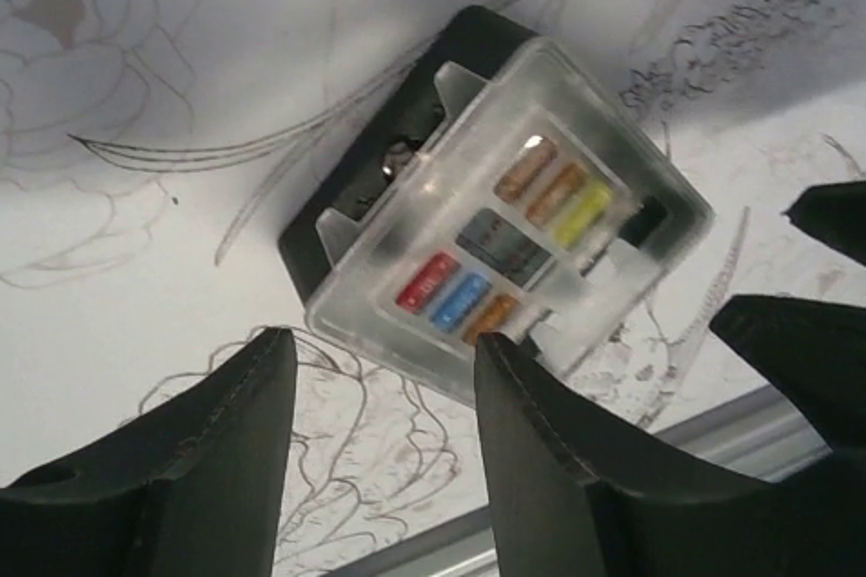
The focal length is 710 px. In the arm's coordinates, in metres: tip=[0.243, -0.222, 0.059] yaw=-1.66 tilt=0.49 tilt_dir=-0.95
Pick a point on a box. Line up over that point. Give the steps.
Box: at (509, 211)
Going straight down, the gripper lands at: (333, 295)
Offset right in the image: about 0.044 m
Offset up in the image: about 0.013 m
Image right, in the arm's axes = (cos(yaw), sin(yaw)) = (cos(-1.66), sin(-1.66)) = (-0.089, -0.996)
Image up, in the arm's axes = (-sin(yaw), cos(yaw)) = (0.996, -0.089)
Move = offset right * image right + offset up * image up = 0.044 * (-0.089, -0.996) + 0.013 * (0.996, -0.089) = (0.009, -0.045) m
Goal = tip + move = (0.243, -0.222) + (0.009, -0.045) = (0.252, -0.267) m
Distance to move = sqrt(0.009^2 + (-0.045)^2) = 0.046 m
Already lined up (within 0.02 m)? 0.046 >= 0.02, so no
